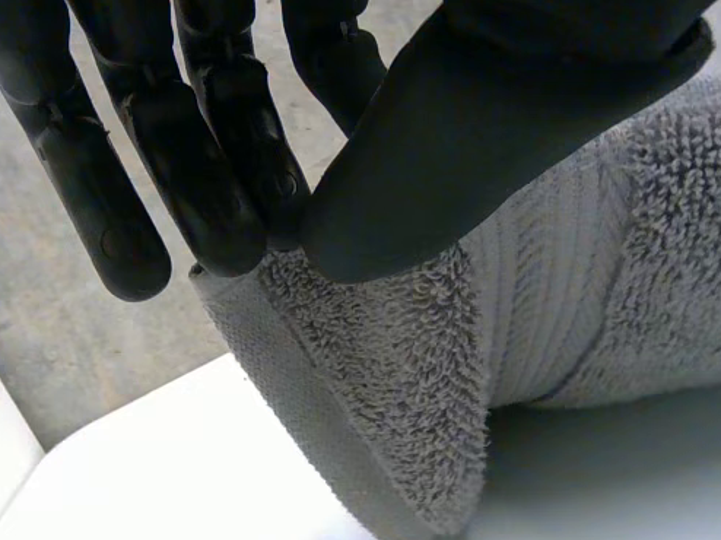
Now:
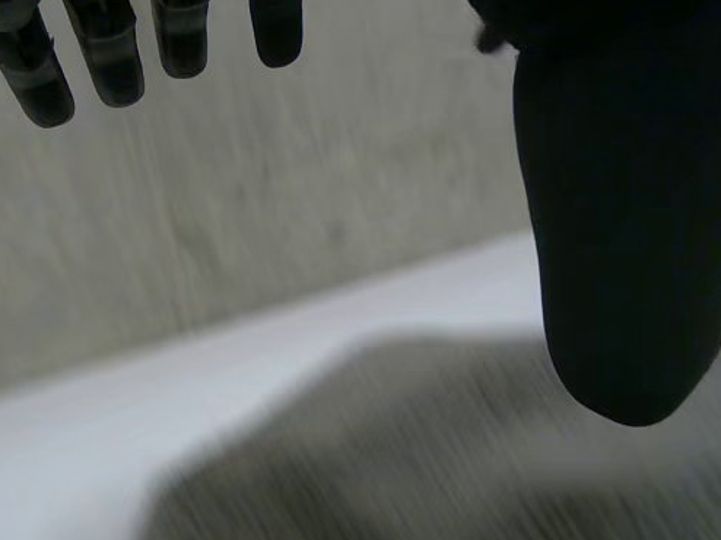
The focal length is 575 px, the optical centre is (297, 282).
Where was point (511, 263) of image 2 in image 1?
out of view
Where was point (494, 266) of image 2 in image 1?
out of view
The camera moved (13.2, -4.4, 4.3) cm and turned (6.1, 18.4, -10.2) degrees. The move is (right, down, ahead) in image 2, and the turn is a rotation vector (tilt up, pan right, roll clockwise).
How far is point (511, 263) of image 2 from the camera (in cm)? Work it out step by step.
Match in image 1: out of view, so can't triangulate
Depth ≈ 75.6 cm
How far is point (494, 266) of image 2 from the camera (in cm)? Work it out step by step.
Match in image 1: out of view, so can't triangulate
Depth ≈ 75.4 cm
